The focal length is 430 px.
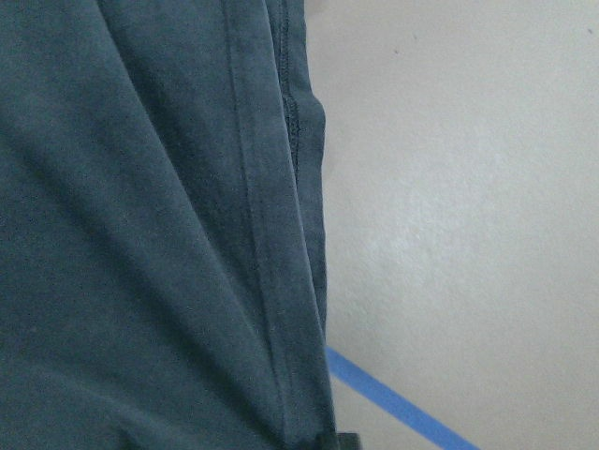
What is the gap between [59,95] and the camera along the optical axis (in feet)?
0.591

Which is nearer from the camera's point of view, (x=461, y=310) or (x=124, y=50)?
(x=124, y=50)

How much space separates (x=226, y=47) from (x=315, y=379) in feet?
0.502

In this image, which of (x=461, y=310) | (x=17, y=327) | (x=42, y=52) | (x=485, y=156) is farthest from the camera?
(x=485, y=156)

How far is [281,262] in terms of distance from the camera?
0.576 feet

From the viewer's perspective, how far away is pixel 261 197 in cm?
18.3

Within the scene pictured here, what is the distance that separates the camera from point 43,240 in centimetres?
16.6

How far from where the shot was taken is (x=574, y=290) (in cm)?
24.8

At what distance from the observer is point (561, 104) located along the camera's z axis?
0.297 meters

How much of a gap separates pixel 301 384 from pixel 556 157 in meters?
0.227

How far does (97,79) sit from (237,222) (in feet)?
0.282

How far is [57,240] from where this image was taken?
0.547 ft

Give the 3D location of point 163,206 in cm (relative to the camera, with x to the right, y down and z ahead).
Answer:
(-5.5, -0.7, 17.4)

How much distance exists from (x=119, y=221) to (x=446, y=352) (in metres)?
0.165

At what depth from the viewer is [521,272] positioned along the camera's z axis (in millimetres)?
243

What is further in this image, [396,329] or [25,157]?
[396,329]

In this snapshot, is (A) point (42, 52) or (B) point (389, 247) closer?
(A) point (42, 52)

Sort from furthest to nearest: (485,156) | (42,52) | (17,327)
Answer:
(485,156) > (42,52) > (17,327)

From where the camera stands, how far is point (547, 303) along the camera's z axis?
0.788 ft

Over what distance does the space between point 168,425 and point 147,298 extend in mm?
46

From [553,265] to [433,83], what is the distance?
0.131m

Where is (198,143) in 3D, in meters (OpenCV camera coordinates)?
(-0.044, -0.035, 0.189)

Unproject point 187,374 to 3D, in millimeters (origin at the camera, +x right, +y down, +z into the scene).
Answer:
(-42, 56, 161)
